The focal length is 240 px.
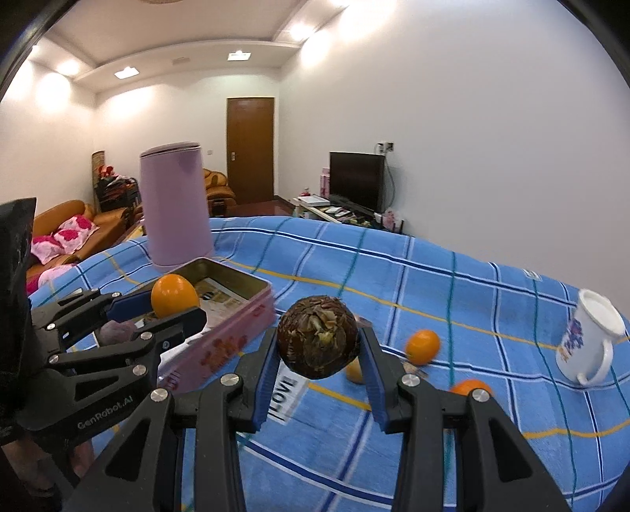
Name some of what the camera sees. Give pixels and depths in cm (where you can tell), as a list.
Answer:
- brown scaly fruit (317, 336): 9.9 cm
- tin (252, 311): 24.1 cm
- printed card (287, 394): 19.3 cm
- white mug (588, 340)

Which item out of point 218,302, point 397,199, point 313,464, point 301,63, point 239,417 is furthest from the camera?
point 301,63

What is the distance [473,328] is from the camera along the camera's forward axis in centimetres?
26.7

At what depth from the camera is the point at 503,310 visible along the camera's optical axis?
27.1cm

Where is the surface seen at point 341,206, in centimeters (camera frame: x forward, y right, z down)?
(212.5, 21.8, -58.3)

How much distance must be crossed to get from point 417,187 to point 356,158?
1.966ft

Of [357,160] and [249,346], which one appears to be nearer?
[249,346]

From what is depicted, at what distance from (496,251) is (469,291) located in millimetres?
1069

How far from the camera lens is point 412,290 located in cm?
32.6

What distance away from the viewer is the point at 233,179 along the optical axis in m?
3.928

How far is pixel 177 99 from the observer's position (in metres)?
2.841

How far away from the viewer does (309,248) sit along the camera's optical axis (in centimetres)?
39.7

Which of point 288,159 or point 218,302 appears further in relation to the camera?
point 288,159

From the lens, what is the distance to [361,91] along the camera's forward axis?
1716 millimetres

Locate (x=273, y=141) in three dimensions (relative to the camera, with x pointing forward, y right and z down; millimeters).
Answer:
(3938, -821, -2379)

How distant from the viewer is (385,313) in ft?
0.968

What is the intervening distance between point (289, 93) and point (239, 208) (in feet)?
7.045

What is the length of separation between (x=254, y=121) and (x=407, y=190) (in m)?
3.429
